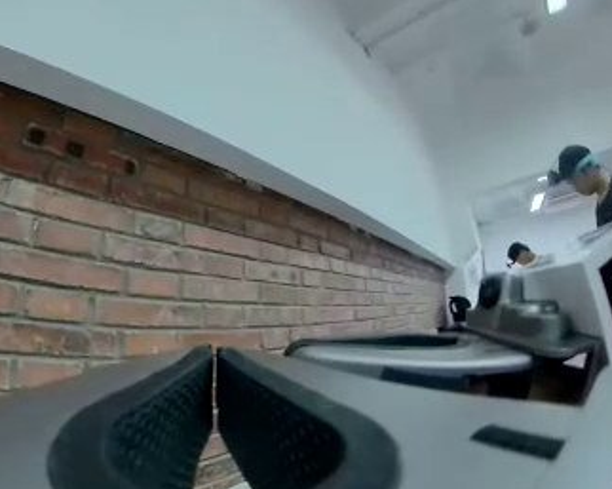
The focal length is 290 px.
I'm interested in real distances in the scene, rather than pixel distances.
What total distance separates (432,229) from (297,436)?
231.4 cm

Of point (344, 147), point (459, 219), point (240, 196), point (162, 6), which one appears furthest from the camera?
point (459, 219)

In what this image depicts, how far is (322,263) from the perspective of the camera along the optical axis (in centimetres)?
105.5

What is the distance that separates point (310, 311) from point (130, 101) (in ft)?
2.593

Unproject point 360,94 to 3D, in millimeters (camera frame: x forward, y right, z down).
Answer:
(1469, 324, -785)

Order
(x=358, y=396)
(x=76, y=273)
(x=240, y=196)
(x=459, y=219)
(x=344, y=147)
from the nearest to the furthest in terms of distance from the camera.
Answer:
(x=358, y=396)
(x=76, y=273)
(x=240, y=196)
(x=344, y=147)
(x=459, y=219)

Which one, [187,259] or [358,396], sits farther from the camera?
[187,259]

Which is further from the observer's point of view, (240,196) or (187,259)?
(240,196)

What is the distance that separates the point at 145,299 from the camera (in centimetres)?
49.4

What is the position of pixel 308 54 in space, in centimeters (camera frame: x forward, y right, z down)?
(104.2, 5.2, -75.8)

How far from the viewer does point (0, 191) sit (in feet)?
0.934

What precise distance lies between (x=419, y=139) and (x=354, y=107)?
1.709m

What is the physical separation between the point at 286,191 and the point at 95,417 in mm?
804

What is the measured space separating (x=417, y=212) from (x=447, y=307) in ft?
4.985

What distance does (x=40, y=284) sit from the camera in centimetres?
33.3

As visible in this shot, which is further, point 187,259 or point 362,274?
point 362,274

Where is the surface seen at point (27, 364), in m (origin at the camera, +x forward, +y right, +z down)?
(0.297, -0.407, 0.209)

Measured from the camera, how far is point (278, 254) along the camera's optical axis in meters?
0.857

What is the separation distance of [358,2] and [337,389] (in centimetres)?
261.4

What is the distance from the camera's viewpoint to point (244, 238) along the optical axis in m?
0.748

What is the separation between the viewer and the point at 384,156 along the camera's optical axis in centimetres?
152.2

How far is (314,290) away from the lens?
0.988m

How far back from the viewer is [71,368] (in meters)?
0.356
